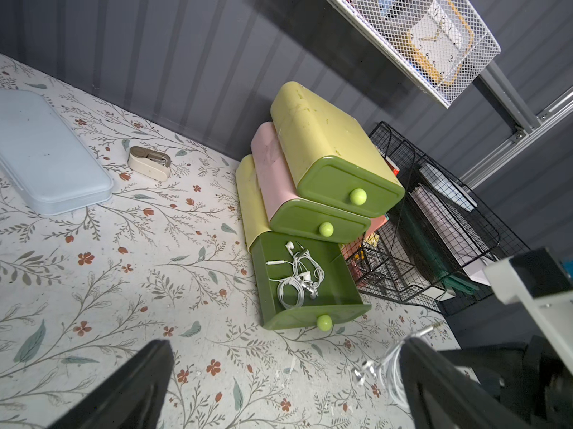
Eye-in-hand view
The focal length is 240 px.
How far is the drawer seen at [310, 319] from me, looking through this camera in cm? Round it. Answer in JSON. Answer: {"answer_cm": 37}
What's the depth of the surface at [84, 334] in this frame in cm? Round it. Answer in JSON. Answer: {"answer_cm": 24}
Need the closer of the surface at [28, 99] and the surface at [524, 402] to the camera. Answer in JSON. Answer: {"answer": "surface at [524, 402]"}
